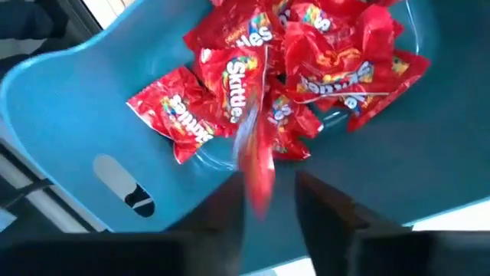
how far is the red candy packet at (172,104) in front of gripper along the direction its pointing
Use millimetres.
116 millimetres

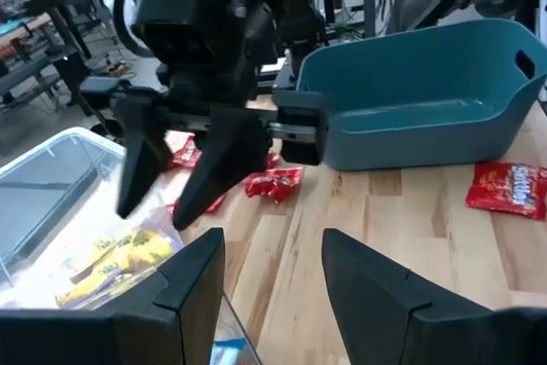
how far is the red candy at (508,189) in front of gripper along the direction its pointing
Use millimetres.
255 millimetres

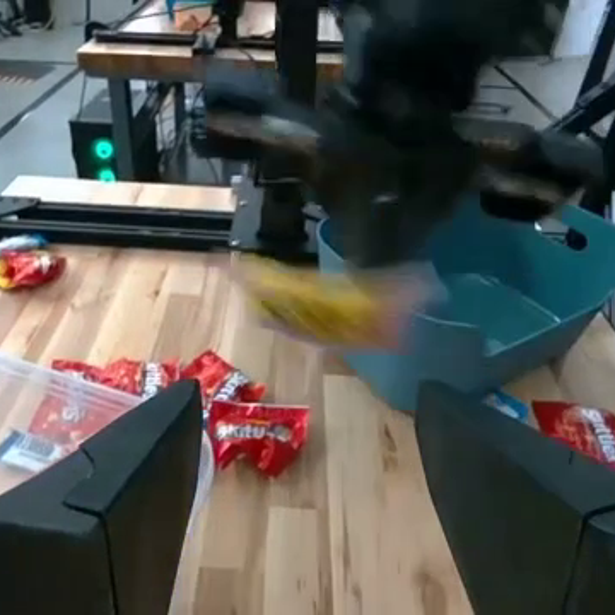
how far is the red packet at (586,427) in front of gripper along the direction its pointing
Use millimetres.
309 millimetres

